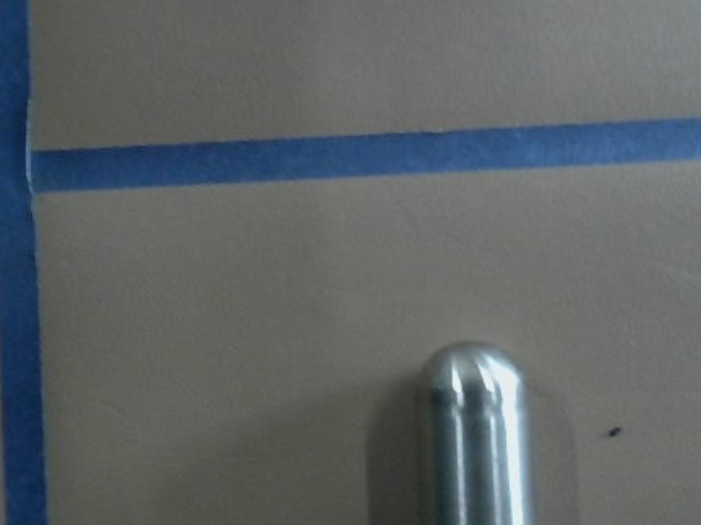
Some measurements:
| point <33, 310> distance from viewpoint | 180 millimetres |
| camera range to point <414, 329> | 173 millimetres |
| lens-to-point <683, 183> distance | 169 millimetres |
